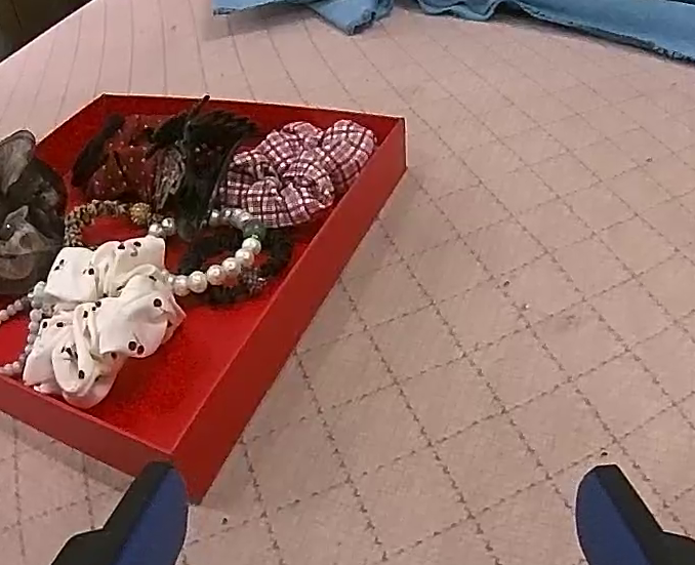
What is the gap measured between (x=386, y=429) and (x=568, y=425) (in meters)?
0.07

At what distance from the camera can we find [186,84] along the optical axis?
0.52 m

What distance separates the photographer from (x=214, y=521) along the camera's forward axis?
0.715ft

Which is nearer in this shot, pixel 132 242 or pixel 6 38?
pixel 132 242

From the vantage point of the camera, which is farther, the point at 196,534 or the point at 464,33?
the point at 464,33

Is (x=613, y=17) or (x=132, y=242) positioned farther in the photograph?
(x=613, y=17)

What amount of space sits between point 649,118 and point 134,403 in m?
0.38

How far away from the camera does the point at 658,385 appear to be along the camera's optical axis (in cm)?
24.3

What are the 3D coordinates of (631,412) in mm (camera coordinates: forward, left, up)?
(235, -116, -53)

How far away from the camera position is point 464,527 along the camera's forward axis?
8.12 inches

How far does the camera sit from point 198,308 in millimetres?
301

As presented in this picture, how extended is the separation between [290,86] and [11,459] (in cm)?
34.9

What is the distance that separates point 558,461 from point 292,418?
0.11 metres

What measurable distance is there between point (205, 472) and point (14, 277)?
0.519 feet

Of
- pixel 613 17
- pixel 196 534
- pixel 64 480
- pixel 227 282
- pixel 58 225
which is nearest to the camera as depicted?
pixel 196 534

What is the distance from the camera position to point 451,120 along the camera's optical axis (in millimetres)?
419

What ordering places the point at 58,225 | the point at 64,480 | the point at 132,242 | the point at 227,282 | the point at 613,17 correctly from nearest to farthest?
the point at 64,480, the point at 132,242, the point at 227,282, the point at 58,225, the point at 613,17

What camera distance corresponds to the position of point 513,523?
0.20 meters

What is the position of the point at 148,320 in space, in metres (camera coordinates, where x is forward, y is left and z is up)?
(0.248, 0.081, -0.015)

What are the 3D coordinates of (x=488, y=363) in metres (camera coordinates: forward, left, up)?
(0.263, -0.060, -0.035)

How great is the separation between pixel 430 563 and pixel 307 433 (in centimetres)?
7.4

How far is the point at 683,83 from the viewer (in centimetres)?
43.9

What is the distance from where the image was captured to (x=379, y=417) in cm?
24.7
